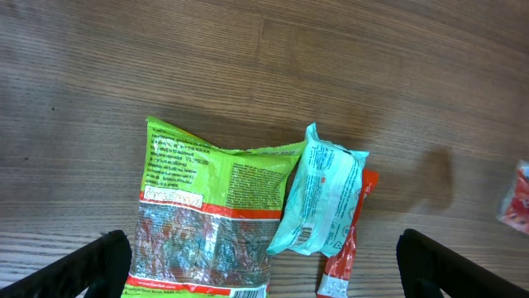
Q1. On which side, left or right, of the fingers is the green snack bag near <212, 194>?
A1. Left

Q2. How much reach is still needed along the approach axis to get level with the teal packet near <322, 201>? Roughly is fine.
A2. Roughly 13 cm

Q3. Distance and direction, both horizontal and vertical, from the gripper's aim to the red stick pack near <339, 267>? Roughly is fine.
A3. 8 cm to the right; 16 cm down

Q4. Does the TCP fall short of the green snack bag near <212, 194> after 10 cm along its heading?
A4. Yes

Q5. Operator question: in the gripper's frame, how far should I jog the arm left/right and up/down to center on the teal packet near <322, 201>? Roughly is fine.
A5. 5 cm to the right; 8 cm down

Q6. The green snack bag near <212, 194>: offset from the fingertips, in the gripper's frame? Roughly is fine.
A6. 5 cm to the left; 6 cm down; 12 cm forward

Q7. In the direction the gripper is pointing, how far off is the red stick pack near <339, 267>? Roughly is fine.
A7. Roughly 13 cm

